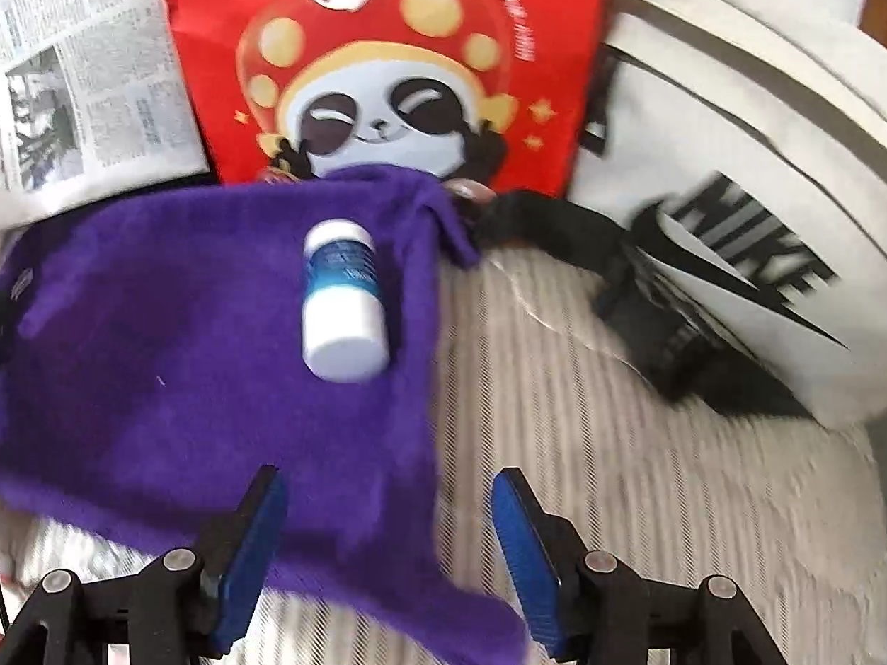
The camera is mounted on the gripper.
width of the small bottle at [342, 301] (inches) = 1.4
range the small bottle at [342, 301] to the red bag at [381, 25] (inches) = 5.6
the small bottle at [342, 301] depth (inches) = 7.3
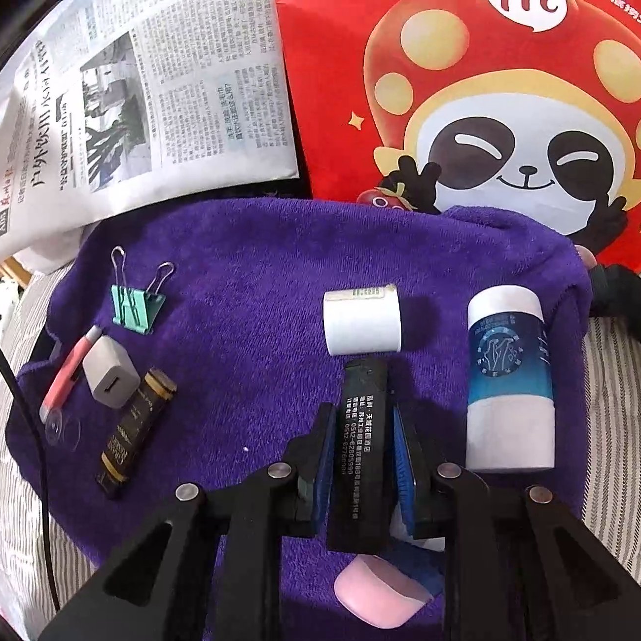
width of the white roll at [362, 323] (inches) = 1.2
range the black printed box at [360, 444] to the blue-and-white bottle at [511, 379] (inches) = 2.4
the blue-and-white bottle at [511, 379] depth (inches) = 3.9
